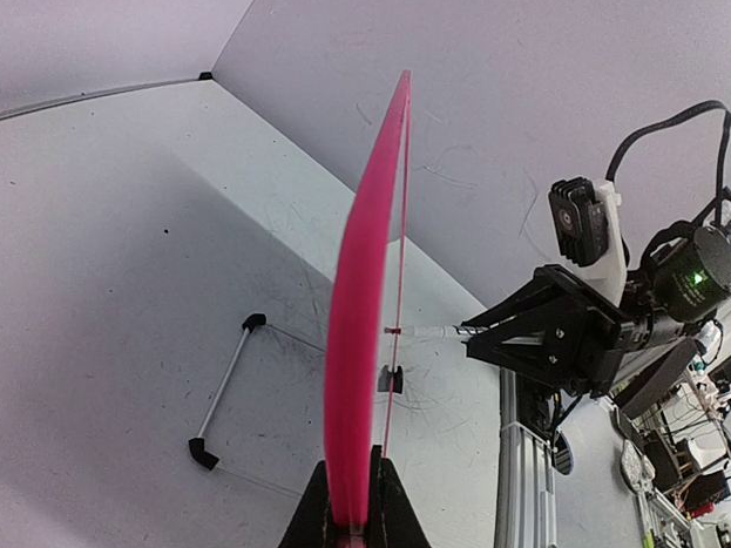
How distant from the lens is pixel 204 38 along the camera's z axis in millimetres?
578

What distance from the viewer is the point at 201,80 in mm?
669

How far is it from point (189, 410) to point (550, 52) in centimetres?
68.5

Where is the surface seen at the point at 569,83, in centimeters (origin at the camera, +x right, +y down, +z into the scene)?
(33.6, -31.0, 54.6)

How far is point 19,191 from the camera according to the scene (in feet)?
0.88

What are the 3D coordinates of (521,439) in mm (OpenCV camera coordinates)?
(216, 228, 491)

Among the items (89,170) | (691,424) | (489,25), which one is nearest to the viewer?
(89,170)

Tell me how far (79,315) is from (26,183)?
15.8cm

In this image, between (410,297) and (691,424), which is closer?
(410,297)

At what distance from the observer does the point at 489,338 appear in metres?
0.25

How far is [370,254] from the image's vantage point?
0.06 metres

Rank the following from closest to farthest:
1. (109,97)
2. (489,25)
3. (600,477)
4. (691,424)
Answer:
1. (109,97)
2. (489,25)
3. (600,477)
4. (691,424)

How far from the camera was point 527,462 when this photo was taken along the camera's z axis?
46.3 centimetres

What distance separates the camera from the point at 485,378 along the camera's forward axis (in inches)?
21.98

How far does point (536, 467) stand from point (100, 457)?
50.6 centimetres

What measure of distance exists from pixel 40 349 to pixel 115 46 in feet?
1.42

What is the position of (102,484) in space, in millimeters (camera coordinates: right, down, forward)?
(-167, 135, 192)

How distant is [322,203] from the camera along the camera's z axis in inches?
23.56

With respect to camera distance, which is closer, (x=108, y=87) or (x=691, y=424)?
(x=108, y=87)

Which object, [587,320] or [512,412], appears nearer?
[587,320]

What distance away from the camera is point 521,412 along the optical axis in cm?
53.2

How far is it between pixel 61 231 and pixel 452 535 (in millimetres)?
465

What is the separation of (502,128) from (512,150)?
0.04 m
